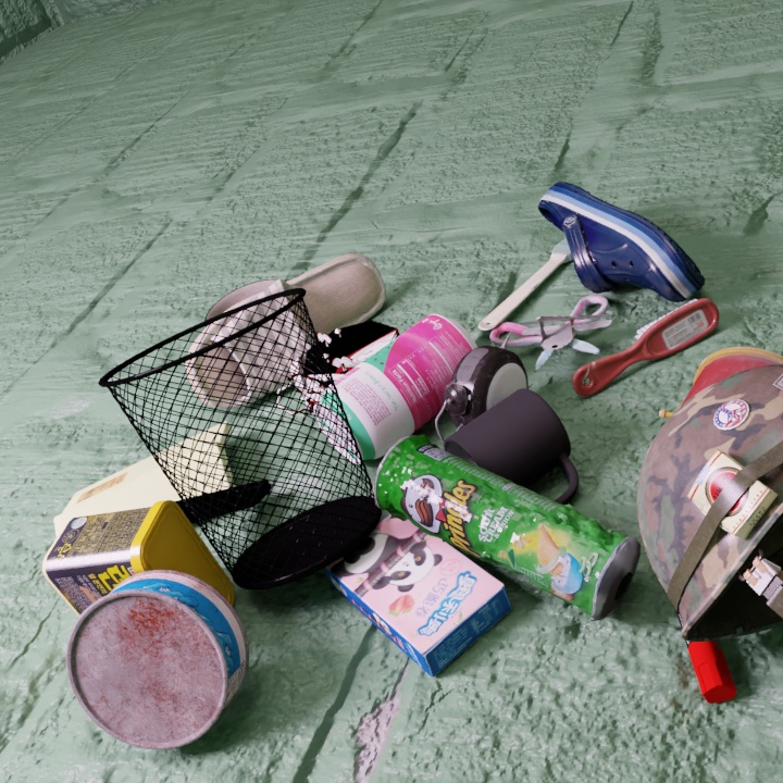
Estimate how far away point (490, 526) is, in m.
0.77
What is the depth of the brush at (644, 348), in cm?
101.1
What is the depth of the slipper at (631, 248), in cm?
111.3
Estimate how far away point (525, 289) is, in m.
1.17
